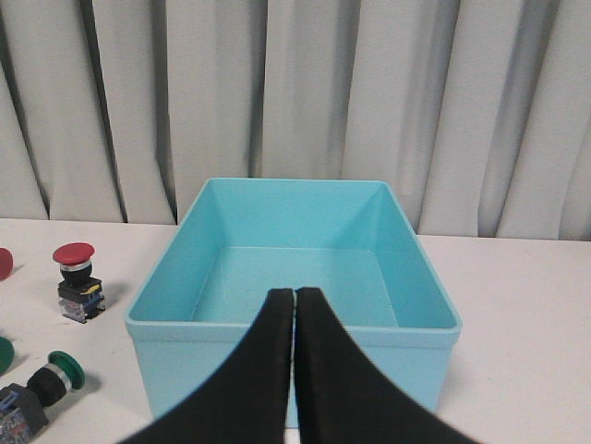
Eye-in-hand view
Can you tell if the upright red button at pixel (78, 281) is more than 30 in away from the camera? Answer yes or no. No.
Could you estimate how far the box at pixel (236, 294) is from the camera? About 51.1 cm.
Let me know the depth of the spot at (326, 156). About 65.0 cm.
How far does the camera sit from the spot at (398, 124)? About 60.0 cm.
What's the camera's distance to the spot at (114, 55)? About 56.1 cm.
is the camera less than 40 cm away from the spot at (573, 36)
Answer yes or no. No.
